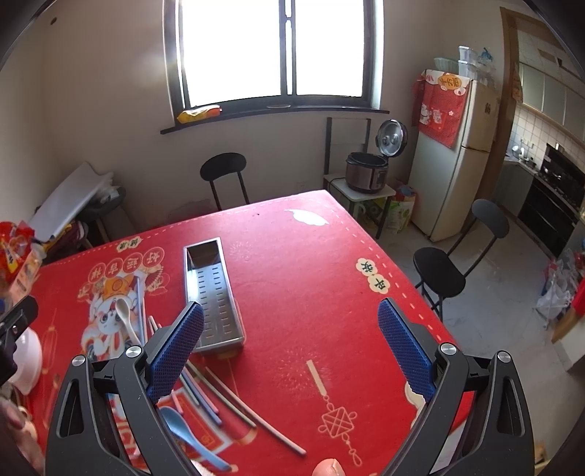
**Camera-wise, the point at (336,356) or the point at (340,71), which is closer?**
the point at (336,356)

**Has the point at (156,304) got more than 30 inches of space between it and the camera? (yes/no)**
no

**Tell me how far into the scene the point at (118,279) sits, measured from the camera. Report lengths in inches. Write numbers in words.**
nineteen inches

